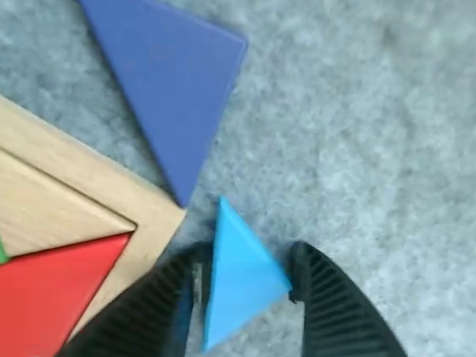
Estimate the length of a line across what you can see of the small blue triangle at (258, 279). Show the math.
True size: about 2.3 cm
Endpoints: (212, 274), (290, 283)
Apparent size = sqrt((290 - 212)^2 + (283 - 274)^2) = 79 px
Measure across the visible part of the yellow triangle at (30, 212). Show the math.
True size: about 2.4 cm
Endpoints: (7, 255), (50, 177)
Apparent size = sqrt((50 - 7)^2 + (255 - 177)^2) = 89 px
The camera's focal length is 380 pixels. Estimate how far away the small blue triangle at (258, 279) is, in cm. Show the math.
Distance = focal length * true size / apparent size = 380 * 2.3 / 79 = 11.1 cm
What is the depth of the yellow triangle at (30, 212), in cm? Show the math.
Distance = focal length * true size / apparent size = 380 * 2.4 / 89 = 10.2 cm
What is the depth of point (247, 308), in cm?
10.9
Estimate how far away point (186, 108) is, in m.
0.098
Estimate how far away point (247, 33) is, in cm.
10.4
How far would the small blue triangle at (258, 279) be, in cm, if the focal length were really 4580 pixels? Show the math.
Distance = focal length * true size / apparent size = 4580 * 2.3 / 79 = 133.3 cm
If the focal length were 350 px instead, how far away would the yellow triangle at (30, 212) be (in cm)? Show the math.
Distance = focal length * true size / apparent size = 350 * 2.4 / 89 = 9.4 cm
